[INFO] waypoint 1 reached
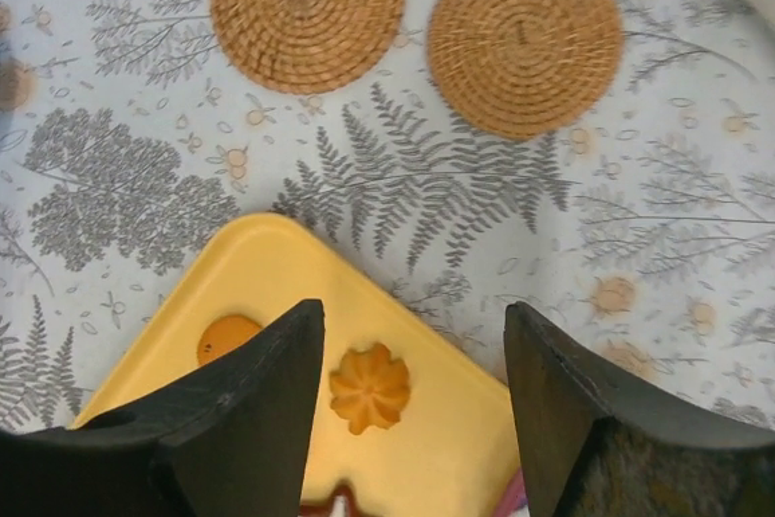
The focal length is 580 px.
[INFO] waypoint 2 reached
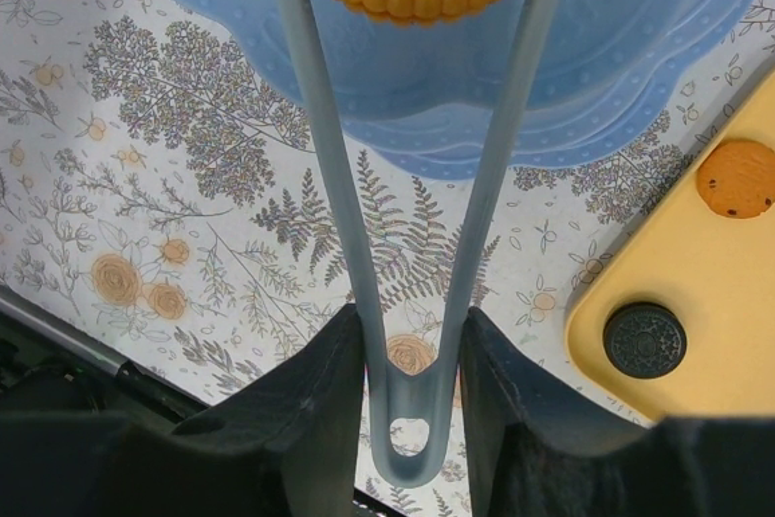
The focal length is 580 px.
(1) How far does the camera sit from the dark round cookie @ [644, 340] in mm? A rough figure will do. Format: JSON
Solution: {"answer_mm": 335}
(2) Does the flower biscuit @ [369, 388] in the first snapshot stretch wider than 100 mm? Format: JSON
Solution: {"answer": false}
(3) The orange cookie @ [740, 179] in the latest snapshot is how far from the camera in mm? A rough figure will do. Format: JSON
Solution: {"answer_mm": 307}
